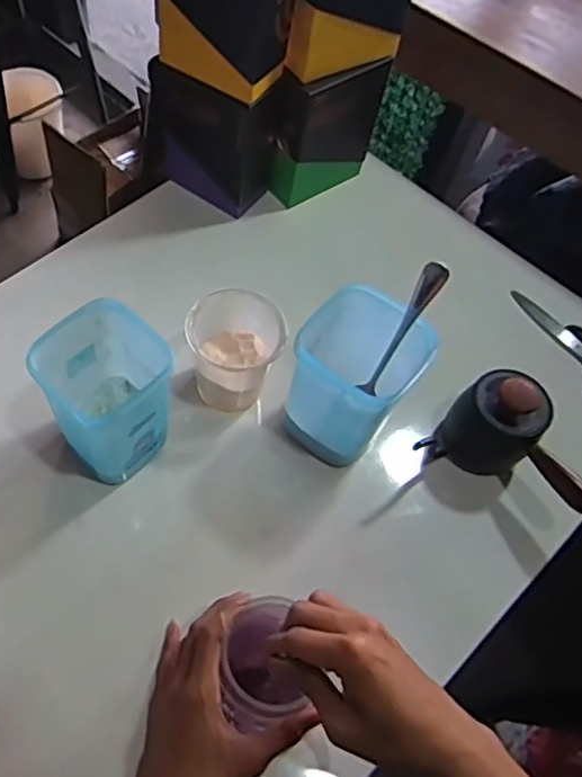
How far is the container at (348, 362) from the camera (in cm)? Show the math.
Edges: (398, 303), (296, 441)
Real size ≈ 15.6 cm
Size in pixels = √((398 − 296)² + (441 − 303)²) = 172 px
Focal length ≈ 660 px
Depth = focal length × real size ÷ size in pixels = 660 × 15.6 ÷ 172 = 59.9 cm
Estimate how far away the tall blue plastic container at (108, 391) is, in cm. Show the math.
Edges: (62, 318), (160, 450)
Real size ≈ 14.4 cm
Size in pixels = √((160 − 62)² + (450 − 318)²) = 164 px
Depth = focal length × real size ÷ size in pixels = 660 × 14.4 ÷ 164 = 58.0 cm
